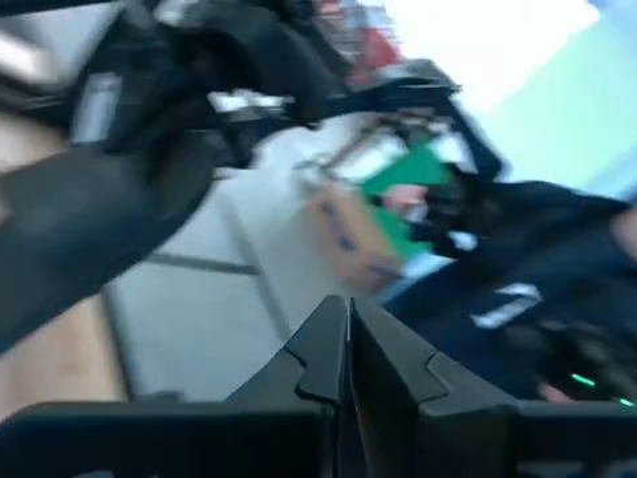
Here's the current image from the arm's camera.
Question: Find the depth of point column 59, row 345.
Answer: 40.4cm.

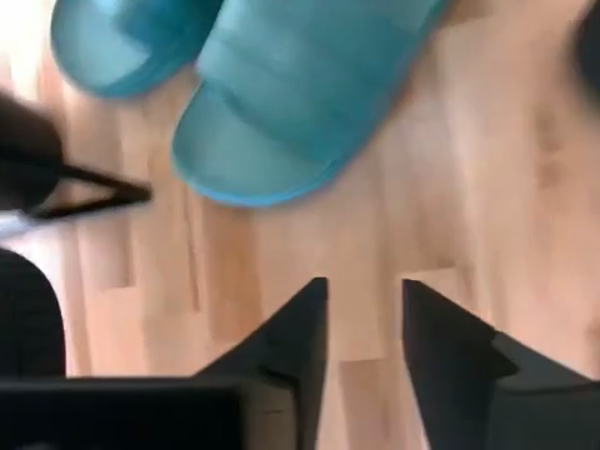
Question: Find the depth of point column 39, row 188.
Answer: 30.0cm.

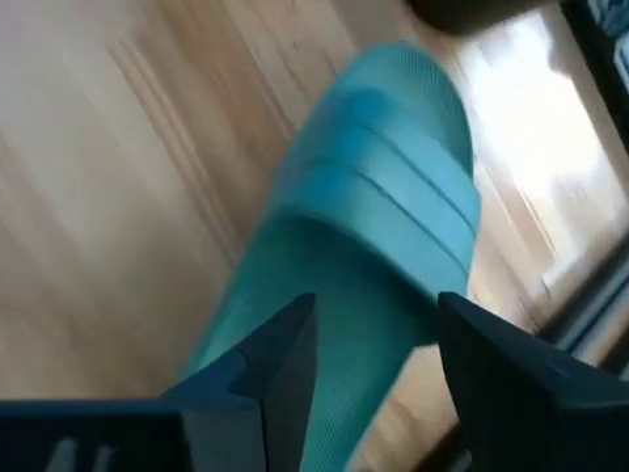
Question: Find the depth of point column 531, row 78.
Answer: 28.0cm.

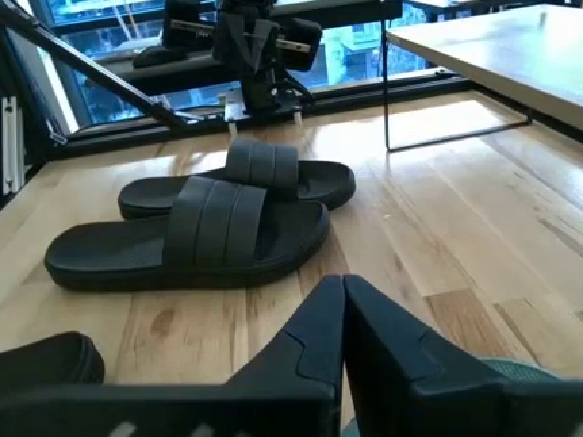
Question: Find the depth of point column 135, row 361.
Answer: 30.9cm.

